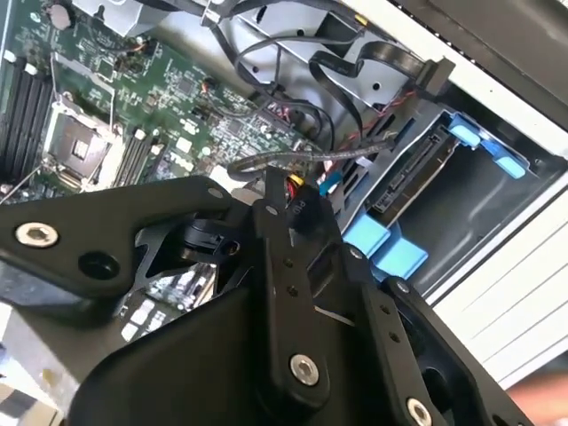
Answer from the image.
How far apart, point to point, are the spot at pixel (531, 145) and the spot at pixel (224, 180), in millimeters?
259 millimeters.

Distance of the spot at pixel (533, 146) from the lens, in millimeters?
181 millimeters.

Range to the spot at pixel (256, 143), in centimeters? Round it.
34 centimeters.

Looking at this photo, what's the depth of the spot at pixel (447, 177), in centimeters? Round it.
29 centimeters.

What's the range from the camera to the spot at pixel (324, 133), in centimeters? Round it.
34 centimeters.

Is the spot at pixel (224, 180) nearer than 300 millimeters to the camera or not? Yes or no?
No.

